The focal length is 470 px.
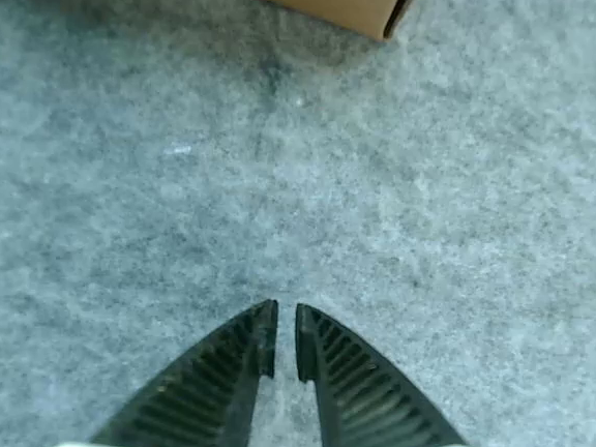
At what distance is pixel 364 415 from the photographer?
0.084 meters

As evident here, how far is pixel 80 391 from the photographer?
129 mm

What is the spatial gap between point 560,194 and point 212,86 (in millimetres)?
111

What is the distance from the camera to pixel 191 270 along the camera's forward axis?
13.4cm

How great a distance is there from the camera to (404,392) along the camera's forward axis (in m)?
0.089

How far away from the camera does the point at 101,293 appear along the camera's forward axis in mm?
132

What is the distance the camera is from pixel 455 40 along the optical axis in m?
0.146

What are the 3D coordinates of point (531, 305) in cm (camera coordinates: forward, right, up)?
(13.8, 7.0, -2.5)

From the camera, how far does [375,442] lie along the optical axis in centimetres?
7.8

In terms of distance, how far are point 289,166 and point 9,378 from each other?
0.095 m

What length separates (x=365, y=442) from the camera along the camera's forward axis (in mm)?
78

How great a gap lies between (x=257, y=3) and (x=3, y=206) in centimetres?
9.3

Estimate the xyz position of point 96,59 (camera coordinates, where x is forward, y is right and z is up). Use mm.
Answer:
(139, -58, 48)

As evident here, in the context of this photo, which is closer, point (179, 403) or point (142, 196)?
point (179, 403)

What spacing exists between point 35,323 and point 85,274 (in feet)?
0.059

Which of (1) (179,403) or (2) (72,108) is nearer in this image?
(1) (179,403)

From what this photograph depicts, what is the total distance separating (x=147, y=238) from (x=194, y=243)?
1.3 centimetres

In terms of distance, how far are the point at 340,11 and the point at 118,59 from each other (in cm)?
6.6

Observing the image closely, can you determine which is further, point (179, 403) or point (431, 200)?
point (431, 200)

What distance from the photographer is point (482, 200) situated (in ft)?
0.461

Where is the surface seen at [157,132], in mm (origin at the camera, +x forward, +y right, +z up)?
(138, -40, 26)
